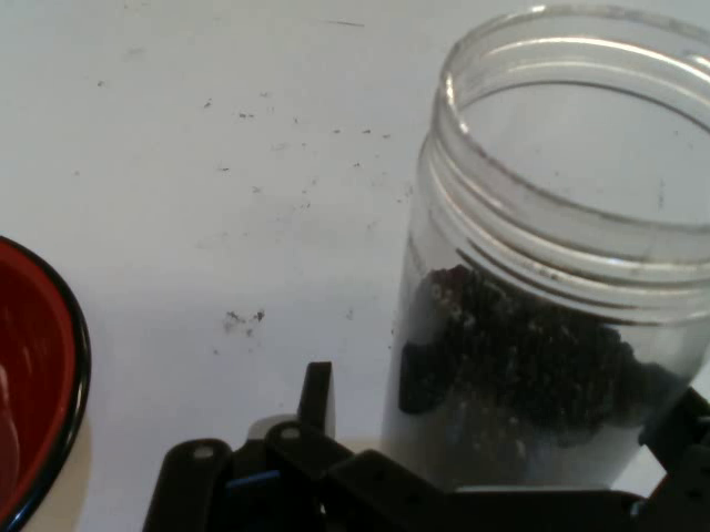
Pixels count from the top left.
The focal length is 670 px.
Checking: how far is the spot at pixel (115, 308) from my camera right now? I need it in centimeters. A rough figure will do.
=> 30 centimeters
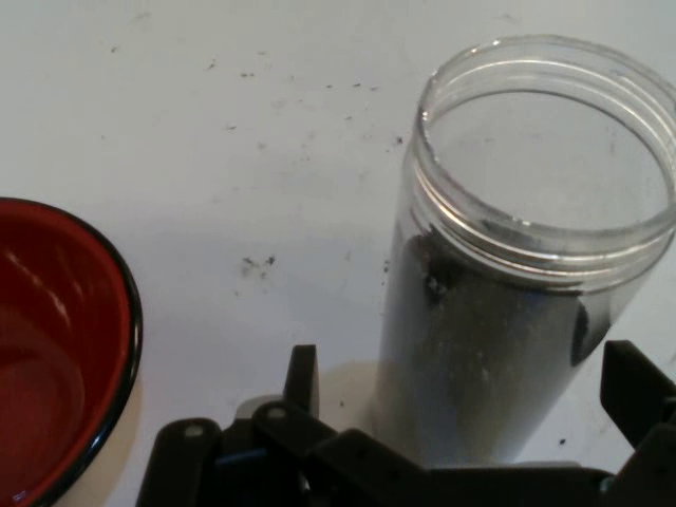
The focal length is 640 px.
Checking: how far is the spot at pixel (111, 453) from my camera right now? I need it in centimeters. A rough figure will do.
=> 28 centimeters
